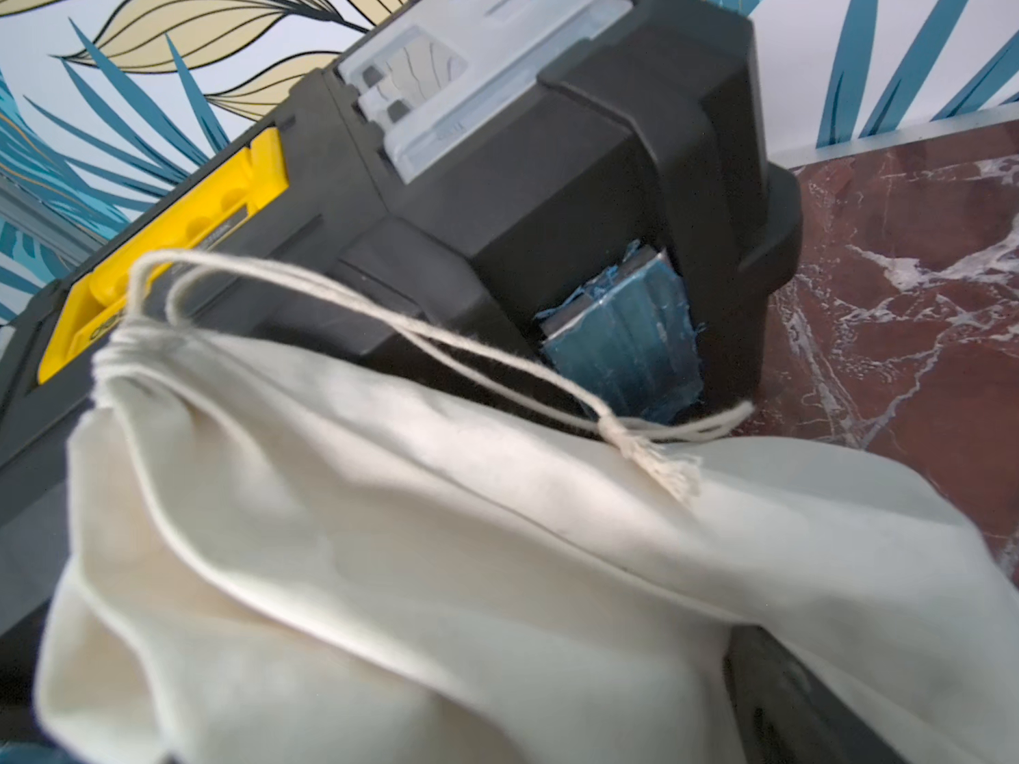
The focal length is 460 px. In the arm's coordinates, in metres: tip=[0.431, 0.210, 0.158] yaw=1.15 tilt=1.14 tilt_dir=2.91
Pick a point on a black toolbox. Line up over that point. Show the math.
Black toolbox: pixel (621, 154)
Where the gripper would land: (663, 702)
Gap right in the picture ≈ 0.036 m, ignoring height (the point only appears left of the landing spot because of the viewpoint)
Gap up in the picture ≈ 0.104 m
Picture right, in the arm's axes = (cos(yaw), sin(yaw)) = (cos(1.15), sin(1.15)) = (0.408, 0.913)
Picture up, in the arm's axes = (-sin(yaw), cos(yaw)) = (-0.913, 0.408)
Move = gap right · picture right + gap up · picture up = 0.036 · (0.408, 0.913) + 0.104 · (-0.913, 0.408) = (-0.080, 0.075) m
New position = tip + move = (0.431, 0.210) + (-0.080, 0.075) = (0.351, 0.285) m
Distance to move = √((-0.080)² + 0.075²) = 0.110 m
Lined up before moving (within 0.02 m)? 0.110 ≥ 0.02, so no
